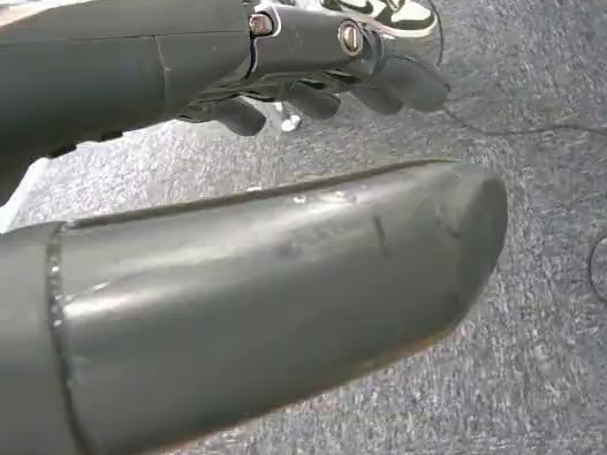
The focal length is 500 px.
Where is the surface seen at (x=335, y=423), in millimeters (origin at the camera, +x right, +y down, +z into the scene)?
(43, 256, 650)

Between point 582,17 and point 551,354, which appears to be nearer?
point 551,354

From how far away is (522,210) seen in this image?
27.28 inches

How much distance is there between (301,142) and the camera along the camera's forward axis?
0.993 m

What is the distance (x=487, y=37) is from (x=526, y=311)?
0.568 meters

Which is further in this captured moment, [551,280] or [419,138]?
[419,138]

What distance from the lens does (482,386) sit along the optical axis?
594 mm

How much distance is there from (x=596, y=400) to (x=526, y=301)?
137mm

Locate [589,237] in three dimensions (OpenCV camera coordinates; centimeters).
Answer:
(37.4, 1.4, 63.1)

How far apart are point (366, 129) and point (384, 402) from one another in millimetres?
508

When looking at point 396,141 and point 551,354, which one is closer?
point 551,354

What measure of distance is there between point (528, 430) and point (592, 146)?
419 millimetres

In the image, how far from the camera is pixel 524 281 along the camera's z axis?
63.8 centimetres

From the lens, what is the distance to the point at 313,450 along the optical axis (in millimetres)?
645

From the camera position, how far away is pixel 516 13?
924 millimetres

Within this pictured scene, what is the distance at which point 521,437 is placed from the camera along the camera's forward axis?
21.67 inches

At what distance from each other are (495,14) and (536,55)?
156 millimetres

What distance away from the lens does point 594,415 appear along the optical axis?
1.734 ft

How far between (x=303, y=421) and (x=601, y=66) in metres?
0.722

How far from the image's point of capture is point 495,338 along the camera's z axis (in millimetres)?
618

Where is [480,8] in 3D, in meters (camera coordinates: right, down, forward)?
(0.358, -0.442, 0.975)
